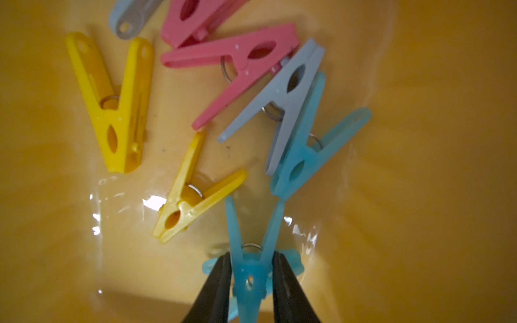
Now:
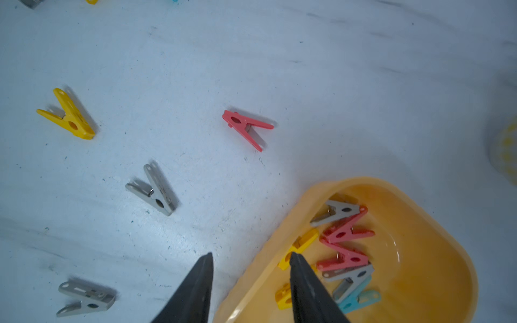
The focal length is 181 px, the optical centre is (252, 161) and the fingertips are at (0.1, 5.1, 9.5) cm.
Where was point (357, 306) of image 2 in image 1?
[318, 158]
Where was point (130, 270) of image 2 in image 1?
out of view
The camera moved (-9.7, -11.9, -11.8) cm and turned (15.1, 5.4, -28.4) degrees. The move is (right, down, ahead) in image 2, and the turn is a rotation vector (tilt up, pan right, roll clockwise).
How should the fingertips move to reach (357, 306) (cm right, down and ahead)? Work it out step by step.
Match in image 1: (318, 158)
Lens distortion: small, but non-square pixels can throw off triangulation
Depth by eye ≈ 20.3 cm
Right of the camera ≈ 11.8 cm
Down from the camera ≈ 15.1 cm
Offset = (right, down, depth) - fingertips = (11.8, 15.1, 20.3) - (0.1, 5.1, 9.5) = (11.7, 10.0, 10.8) cm
Is that point where the fingertips would close? no
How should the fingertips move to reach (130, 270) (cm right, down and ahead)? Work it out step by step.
Match in image 1: out of view, so can't triangulate
Depth by eye ≈ 20.1 cm
Right of the camera ≈ -13.6 cm
Down from the camera ≈ 11.3 cm
Offset = (right, down, depth) - fingertips = (-13.6, 11.3, 20.1) - (0.1, 5.1, 9.5) = (-13.7, 6.2, 10.6) cm
Is that point where the fingertips would close? no
